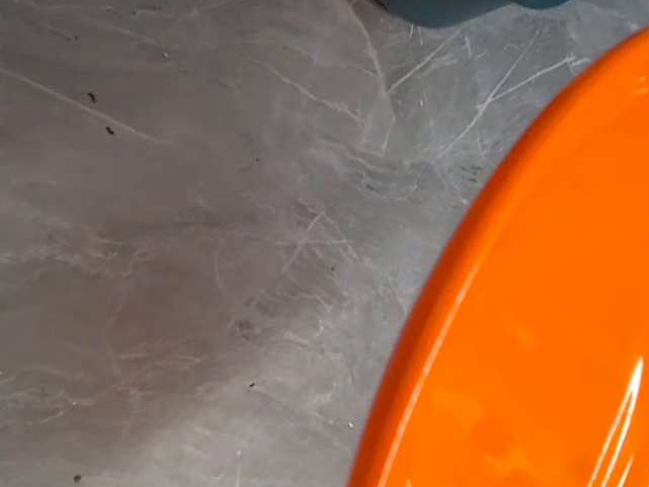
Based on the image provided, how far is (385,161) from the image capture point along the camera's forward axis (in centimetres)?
30.5

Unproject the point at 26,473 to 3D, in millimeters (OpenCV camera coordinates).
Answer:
(-89, 64, 206)

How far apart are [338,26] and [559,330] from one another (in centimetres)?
19.7

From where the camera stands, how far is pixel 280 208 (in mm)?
270

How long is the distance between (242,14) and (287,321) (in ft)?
0.377

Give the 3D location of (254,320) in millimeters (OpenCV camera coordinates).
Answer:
(-26, 27, 257)

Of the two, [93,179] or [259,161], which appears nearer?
[93,179]

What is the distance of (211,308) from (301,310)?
0.128 ft

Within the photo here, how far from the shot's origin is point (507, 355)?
12.8 cm

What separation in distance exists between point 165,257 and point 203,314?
0.077 ft

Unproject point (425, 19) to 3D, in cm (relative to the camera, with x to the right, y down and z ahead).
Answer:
(4.5, -9.3, 30.2)

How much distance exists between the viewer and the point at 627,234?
143mm

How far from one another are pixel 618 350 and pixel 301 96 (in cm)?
17.0

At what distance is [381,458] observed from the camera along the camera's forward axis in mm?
82

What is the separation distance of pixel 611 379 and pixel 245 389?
13.8 cm

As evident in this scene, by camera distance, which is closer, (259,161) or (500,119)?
(259,161)

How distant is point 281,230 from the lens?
269 millimetres

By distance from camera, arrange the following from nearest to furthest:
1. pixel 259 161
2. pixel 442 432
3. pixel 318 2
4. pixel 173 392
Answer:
pixel 442 432 → pixel 173 392 → pixel 259 161 → pixel 318 2

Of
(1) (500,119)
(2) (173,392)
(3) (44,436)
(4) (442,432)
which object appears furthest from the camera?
(1) (500,119)

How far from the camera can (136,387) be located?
0.228m

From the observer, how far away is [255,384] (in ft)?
0.834

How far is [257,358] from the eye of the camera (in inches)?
10.08
